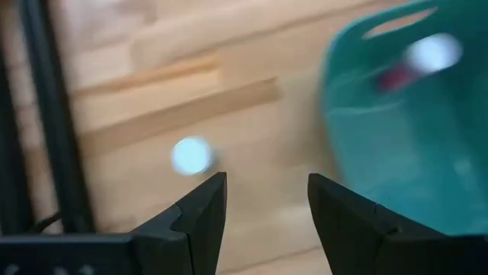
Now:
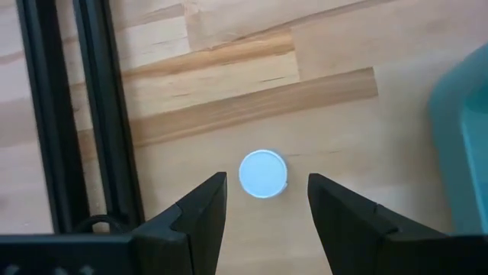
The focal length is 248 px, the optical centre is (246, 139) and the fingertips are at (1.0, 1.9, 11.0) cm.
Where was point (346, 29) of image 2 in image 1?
[254, 51]
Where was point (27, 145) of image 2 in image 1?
out of view
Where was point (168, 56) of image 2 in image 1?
[112, 77]
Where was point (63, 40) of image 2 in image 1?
[11, 64]
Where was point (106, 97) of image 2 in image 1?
[55, 114]
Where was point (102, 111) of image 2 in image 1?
[51, 127]
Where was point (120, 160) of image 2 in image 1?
[70, 168]
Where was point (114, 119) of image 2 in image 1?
[64, 134]
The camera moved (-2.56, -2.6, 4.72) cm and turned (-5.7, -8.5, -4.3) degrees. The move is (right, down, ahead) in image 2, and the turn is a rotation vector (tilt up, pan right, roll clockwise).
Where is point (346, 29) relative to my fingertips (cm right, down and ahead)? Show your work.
Match in image 1: (254, 51)
Lens distortion: small
With the camera's turn undone = (254, 51) rotated by (5.7, 8.5, 4.3) degrees = (300, 22)
Disparity in x = 300 - 346 = -46 px
Pixels from centre = 300 - 246 = 54 px
Depth = (focal length * move right - pixels from centre * move ahead) / disparity = (248 * (-2.56) - 54 * 4.72) / (-46) = (-634.88 - 254.88) / (-46) = -889.76 / (-46) = 19.3 cm
Right of the camera ~ 7.9 cm
Down from the camera ~ -8.7 cm
Offset = (right, down, depth) - fingertips = (7.9, -8.7, 19.3) - (1.0, 1.9, 11.0) = (6.9, -10.6, 8.3) cm
Between the fingers? no
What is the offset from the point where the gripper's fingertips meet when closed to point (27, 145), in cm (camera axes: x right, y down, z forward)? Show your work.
Match in image 1: out of view, so can't triangulate
Estimated depth ~ 21.9 cm
Right of the camera ~ -19.6 cm
Down from the camera ~ 0.5 cm
Offset = (right, down, depth) - fingertips = (-19.6, 0.5, 21.9) - (1.0, 1.9, 11.0) = (-20.6, -1.4, 10.9) cm
Between the fingers? no
